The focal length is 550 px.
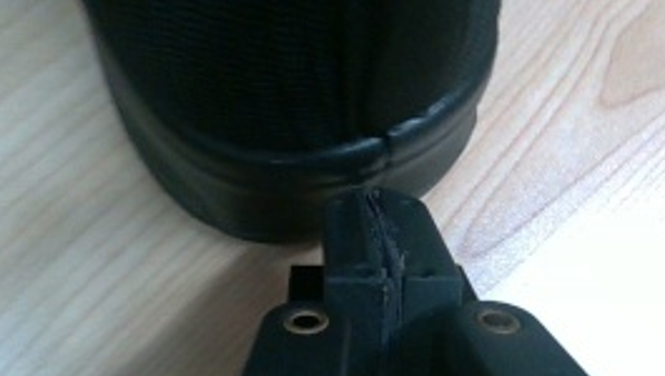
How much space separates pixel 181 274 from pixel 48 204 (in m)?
0.037

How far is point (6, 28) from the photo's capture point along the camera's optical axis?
143 millimetres

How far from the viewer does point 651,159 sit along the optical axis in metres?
0.145

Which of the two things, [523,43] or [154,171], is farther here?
[523,43]

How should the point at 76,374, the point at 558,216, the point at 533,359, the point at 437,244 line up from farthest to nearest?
the point at 558,216, the point at 76,374, the point at 437,244, the point at 533,359

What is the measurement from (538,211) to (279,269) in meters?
0.066

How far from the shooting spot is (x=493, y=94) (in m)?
0.147

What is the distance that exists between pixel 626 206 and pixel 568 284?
0.027 meters

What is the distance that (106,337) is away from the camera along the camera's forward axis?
0.390 feet

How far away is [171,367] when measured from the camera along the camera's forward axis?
0.386ft

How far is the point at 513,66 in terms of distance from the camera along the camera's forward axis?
151 mm

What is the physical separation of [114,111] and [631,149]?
0.134 meters

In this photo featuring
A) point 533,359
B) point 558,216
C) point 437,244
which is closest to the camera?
point 533,359

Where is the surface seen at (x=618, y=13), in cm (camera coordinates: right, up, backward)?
(8.1, 5.0, -15.9)

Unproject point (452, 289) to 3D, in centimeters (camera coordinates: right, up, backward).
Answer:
(1.7, -1.5, -7.9)

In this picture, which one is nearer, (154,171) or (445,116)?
(445,116)

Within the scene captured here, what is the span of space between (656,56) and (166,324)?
0.149m

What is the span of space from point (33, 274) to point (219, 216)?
0.045m

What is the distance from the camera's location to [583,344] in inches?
5.00

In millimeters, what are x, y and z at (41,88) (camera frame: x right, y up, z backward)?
(-74, 25, -138)

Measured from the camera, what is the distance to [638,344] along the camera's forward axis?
0.128 meters

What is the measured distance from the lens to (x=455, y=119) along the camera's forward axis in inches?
3.78

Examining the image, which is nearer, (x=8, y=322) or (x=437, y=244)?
(x=437, y=244)
